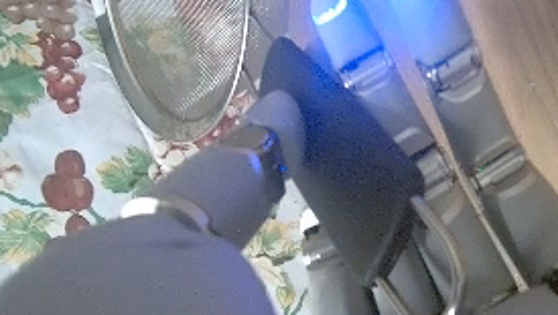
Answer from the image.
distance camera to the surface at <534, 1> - 7.5 inches
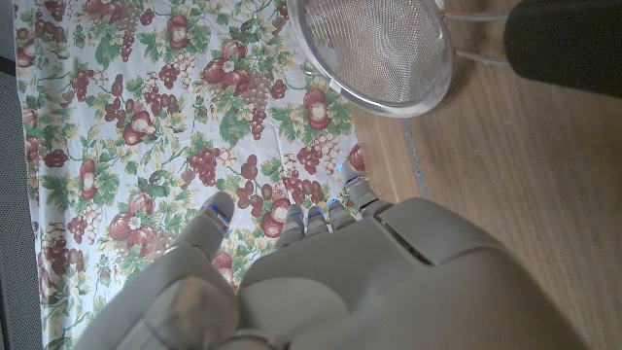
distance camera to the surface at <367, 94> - 8.3 inches
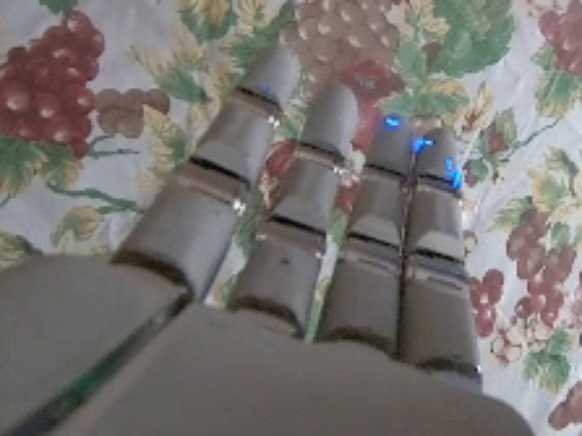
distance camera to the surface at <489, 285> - 19.2 inches
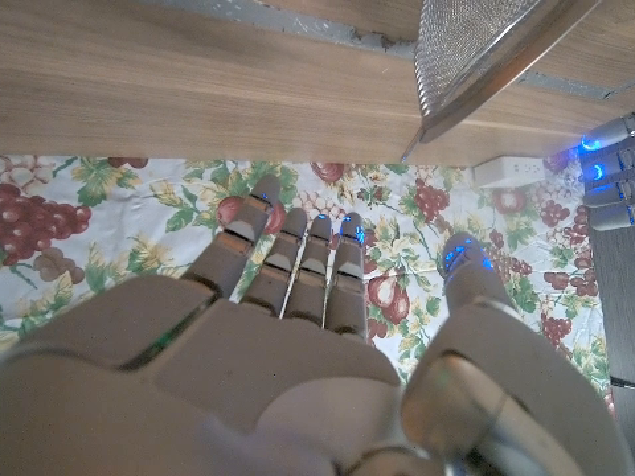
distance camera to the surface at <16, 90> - 10.4 inches
